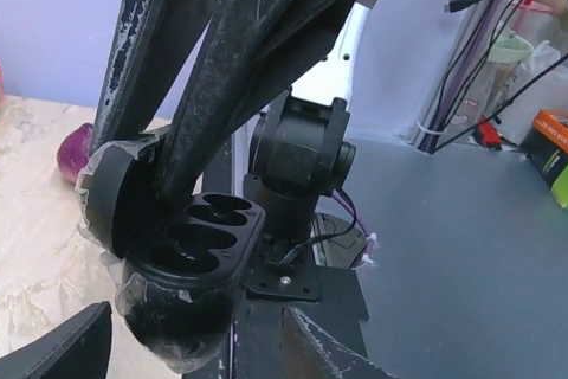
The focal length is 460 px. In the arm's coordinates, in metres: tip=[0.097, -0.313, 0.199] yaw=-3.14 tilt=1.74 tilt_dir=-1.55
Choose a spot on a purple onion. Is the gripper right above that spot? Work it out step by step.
Purple onion: at (73, 149)
Going straight down, the gripper lands at: (193, 318)
Offset right in the picture ≈ -0.127 m
Offset up in the picture ≈ 0.338 m
Picture right, in the arm's axes = (cos(yaw), sin(yaw)) = (cos(-3.14), sin(-3.14)) = (-1.000, -0.002)
Picture up, in the arm's axes = (-sin(yaw), cos(yaw)) = (0.002, -1.000)
Move = offset right * picture right + offset up * picture up = -0.127 * (-1.000, -0.002) + 0.338 * (0.002, -1.000) = (0.128, -0.338) m
Goal = tip + move = (0.097, -0.313) + (0.128, -0.338) = (0.225, -0.651) m
Distance to move = sqrt(0.128^2 + (-0.338)^2) = 0.361 m
Lined up (within 0.02 m)? 0.361 >= 0.02, so no
